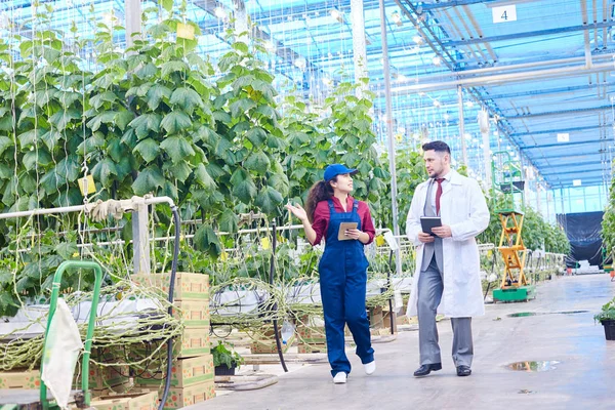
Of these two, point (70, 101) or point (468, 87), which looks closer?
point (70, 101)

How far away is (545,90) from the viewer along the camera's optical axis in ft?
75.2

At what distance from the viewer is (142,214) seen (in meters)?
4.59

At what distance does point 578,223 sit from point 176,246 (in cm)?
4722

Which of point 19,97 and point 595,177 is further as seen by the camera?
point 595,177

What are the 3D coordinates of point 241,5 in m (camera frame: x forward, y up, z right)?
(7.83, 1.95, -0.65)

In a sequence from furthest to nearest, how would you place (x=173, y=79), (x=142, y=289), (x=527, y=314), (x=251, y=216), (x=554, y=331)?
(x=527, y=314) → (x=554, y=331) → (x=251, y=216) → (x=173, y=79) → (x=142, y=289)

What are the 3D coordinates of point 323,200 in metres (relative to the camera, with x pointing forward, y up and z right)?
(5.12, 0.03, 0.10)

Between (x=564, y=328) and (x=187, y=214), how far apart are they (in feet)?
13.5

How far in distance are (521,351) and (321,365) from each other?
152cm

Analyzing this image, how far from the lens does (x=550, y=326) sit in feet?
27.1

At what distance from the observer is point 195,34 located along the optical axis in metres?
4.96

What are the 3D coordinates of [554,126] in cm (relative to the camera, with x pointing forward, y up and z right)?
(2906, 284, 893)

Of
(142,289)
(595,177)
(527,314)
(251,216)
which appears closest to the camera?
(142,289)

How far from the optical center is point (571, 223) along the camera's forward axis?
4838cm

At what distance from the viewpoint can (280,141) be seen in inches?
224

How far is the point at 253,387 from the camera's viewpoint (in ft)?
15.6

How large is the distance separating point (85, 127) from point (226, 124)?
1.02 m

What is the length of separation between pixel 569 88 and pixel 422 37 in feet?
27.5

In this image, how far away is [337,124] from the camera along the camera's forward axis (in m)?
7.88

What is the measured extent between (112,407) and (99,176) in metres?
1.50

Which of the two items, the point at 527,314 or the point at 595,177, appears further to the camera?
the point at 595,177

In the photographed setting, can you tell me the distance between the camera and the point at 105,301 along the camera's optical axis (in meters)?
4.02
